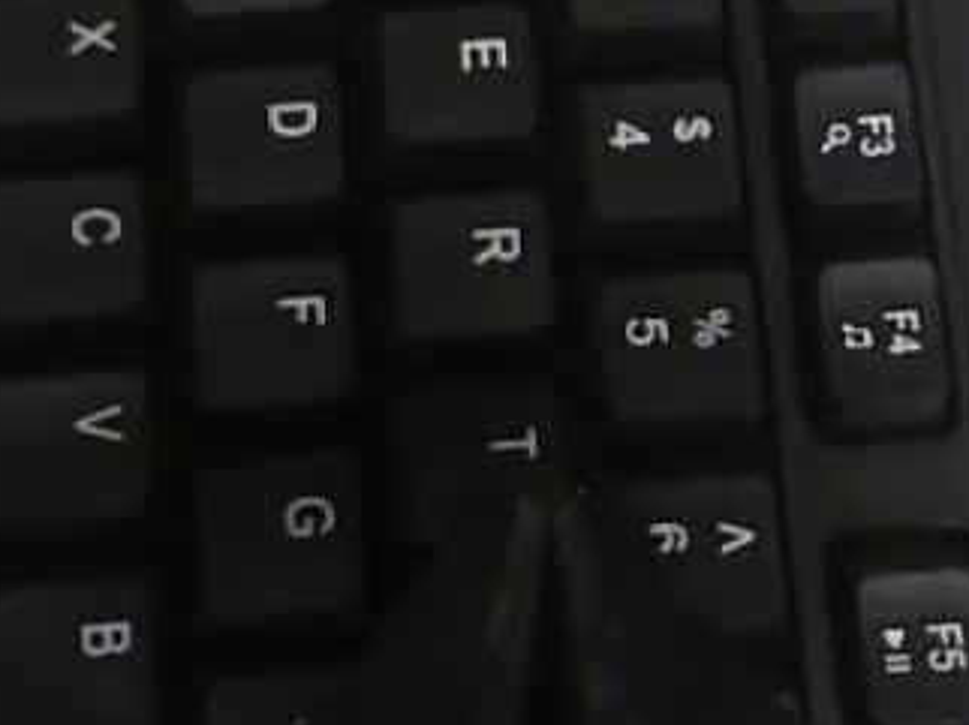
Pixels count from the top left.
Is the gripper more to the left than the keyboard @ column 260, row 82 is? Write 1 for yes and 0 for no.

0

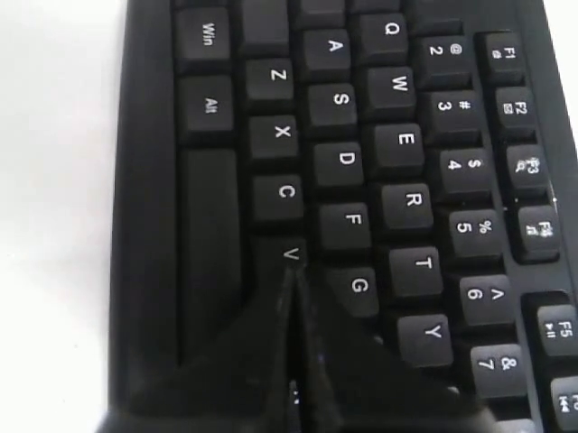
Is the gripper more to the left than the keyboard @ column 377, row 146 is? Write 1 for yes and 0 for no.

1

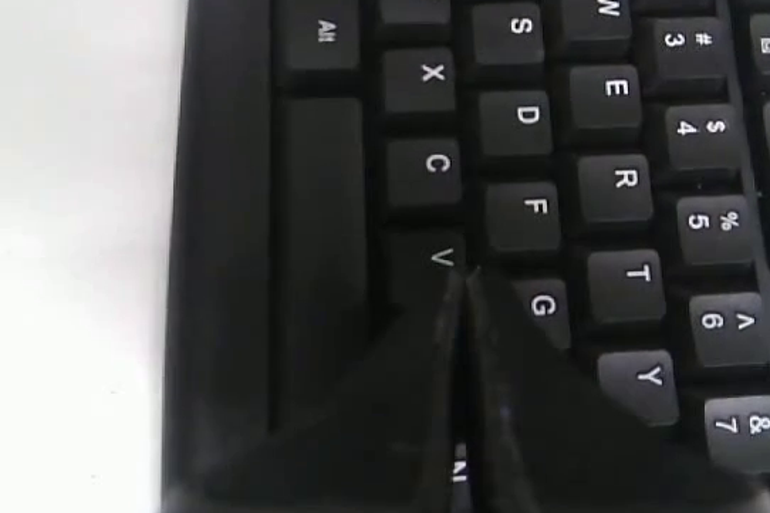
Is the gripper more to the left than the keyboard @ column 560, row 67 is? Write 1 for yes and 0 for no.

1

